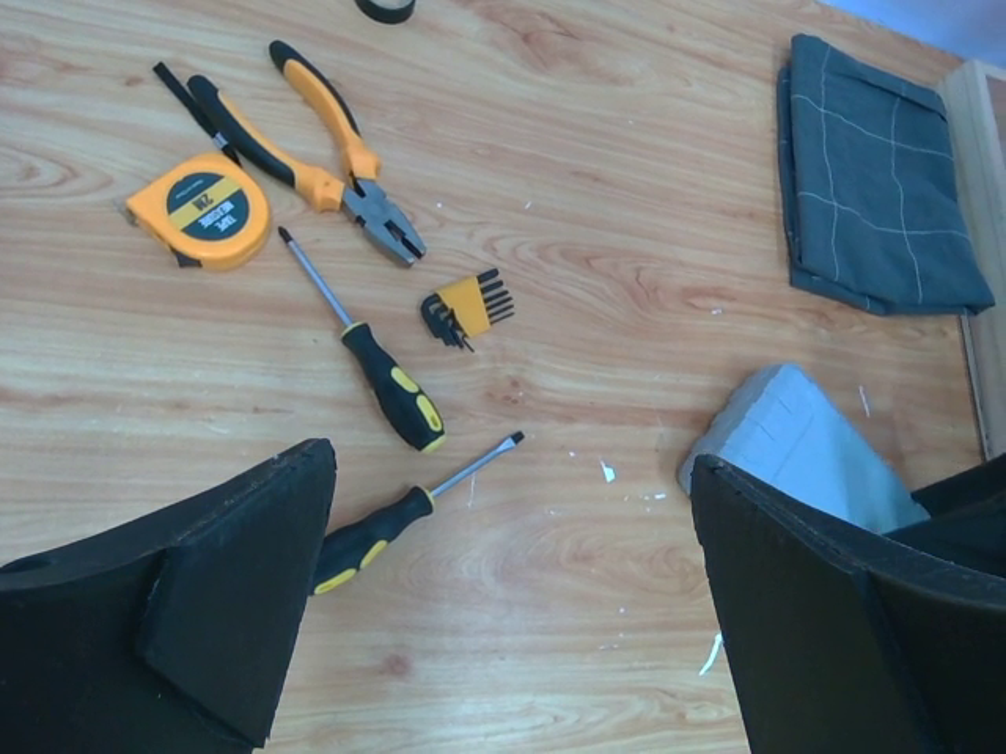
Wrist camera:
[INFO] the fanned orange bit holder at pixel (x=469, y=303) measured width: 35 mm.
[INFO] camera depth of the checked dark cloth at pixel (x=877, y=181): 545 mm.
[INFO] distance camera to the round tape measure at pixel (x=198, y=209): 328 mm.
